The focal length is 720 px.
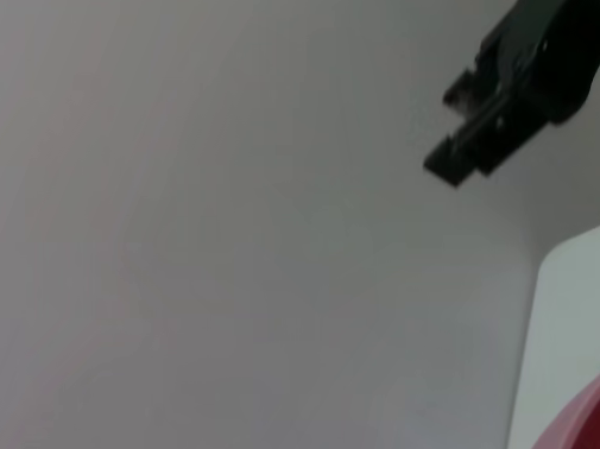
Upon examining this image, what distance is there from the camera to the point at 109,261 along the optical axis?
453mm

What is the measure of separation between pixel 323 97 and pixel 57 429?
1.155 ft

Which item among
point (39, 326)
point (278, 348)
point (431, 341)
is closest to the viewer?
point (39, 326)

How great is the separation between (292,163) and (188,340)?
18.0 cm

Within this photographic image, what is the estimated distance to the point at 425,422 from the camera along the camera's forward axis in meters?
0.543

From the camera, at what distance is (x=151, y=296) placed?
18.02 inches

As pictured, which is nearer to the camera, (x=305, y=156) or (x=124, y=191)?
(x=124, y=191)

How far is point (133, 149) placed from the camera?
497 mm

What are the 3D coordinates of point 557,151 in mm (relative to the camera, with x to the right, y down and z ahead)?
(287, -81, 802)

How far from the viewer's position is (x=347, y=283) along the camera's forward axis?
555mm

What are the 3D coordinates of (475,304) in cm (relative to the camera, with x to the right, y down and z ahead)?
(15.5, 7.1, 63.3)

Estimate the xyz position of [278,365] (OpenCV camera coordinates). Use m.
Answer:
(-0.014, 0.095, 0.487)

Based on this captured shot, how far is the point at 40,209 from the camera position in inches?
17.48

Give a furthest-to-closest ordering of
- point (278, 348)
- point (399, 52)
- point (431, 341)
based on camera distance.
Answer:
point (399, 52)
point (431, 341)
point (278, 348)

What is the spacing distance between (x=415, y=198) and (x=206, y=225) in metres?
0.220

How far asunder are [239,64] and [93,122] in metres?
0.145

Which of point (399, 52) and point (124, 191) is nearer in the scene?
point (124, 191)

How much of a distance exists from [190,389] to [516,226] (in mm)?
406

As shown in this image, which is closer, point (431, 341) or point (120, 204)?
point (120, 204)

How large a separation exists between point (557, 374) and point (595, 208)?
0.945 ft

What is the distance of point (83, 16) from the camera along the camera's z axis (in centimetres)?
52.4

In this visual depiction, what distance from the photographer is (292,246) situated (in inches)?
21.21

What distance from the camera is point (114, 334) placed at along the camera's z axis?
0.434 metres
